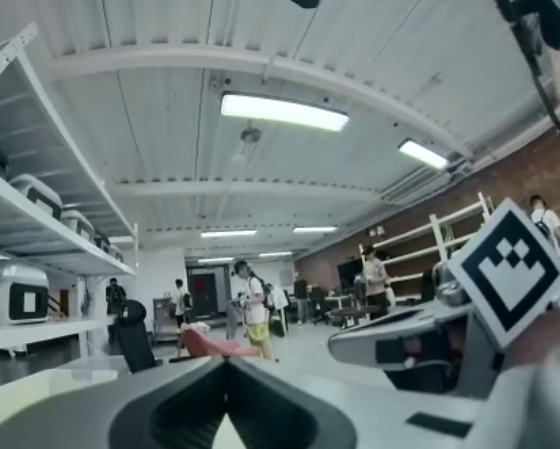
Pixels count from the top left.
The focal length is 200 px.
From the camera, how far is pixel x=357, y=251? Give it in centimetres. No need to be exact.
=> 527 cm
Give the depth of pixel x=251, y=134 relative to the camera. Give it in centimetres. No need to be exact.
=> 182 cm
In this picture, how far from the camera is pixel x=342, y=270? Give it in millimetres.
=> 5283 mm
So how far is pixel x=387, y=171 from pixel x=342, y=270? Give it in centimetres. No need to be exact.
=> 265 cm
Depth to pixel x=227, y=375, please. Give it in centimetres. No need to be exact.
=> 9 cm
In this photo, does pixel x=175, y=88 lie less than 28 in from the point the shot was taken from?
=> no
